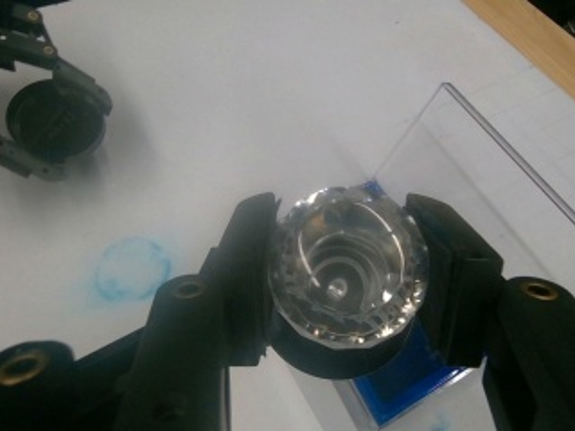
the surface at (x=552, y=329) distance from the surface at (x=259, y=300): 51mm.
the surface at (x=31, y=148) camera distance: 247mm.
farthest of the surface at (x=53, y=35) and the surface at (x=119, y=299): The surface at (x=53, y=35).
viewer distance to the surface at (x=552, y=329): 58mm.
